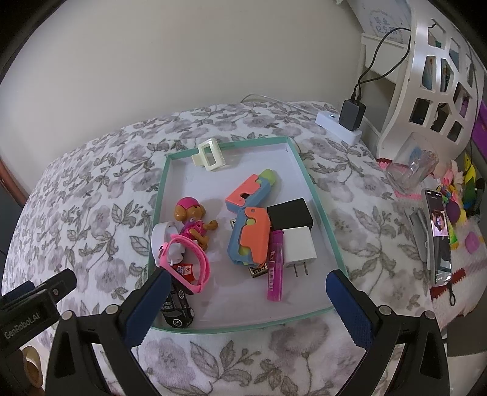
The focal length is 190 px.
What's the as-the-crow-flies distance from the magenta tube seen at (275, 265) to the teal-rimmed tray seen at (294, 182), in inches? Digits only.
=> 6.0
Which is at less depth: the white plug charger or the black toy car?
=> black toy car
How much is the width of the cream hair clip, in inches? Digits only.
=> 2.0
